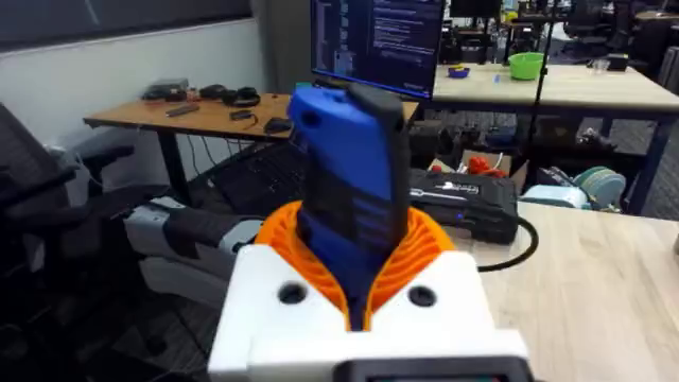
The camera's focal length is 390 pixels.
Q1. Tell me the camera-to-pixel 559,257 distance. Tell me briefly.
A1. The range from the camera to pixel 559,257 is 26.7 in.

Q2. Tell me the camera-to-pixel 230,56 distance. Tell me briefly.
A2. The range from the camera to pixel 230,56 is 119.4 in.

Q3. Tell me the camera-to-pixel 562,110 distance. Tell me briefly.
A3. The range from the camera to pixel 562,110 is 76.7 in.

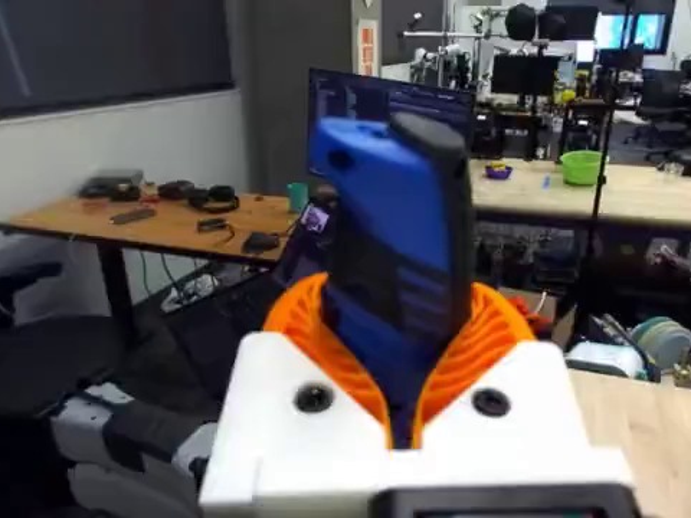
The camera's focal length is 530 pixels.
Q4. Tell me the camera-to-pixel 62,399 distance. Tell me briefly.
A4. The range from the camera to pixel 62,399 is 21.6 in.

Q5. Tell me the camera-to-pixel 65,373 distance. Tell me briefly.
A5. The range from the camera to pixel 65,373 is 60.5 in.

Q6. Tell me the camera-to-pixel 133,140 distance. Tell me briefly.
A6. The range from the camera to pixel 133,140 is 105.7 in.

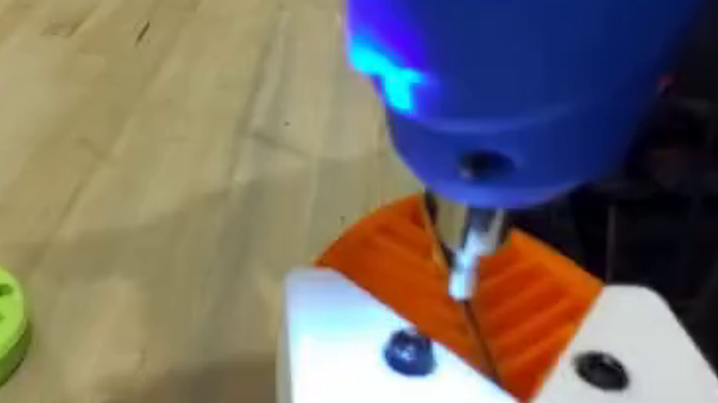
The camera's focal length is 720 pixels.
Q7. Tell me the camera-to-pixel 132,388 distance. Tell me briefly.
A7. The range from the camera to pixel 132,388 is 12.7 in.

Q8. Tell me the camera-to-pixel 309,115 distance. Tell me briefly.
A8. The range from the camera to pixel 309,115 is 21.3 in.

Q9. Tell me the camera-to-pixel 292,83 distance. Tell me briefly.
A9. The range from the camera to pixel 292,83 is 22.5 in.

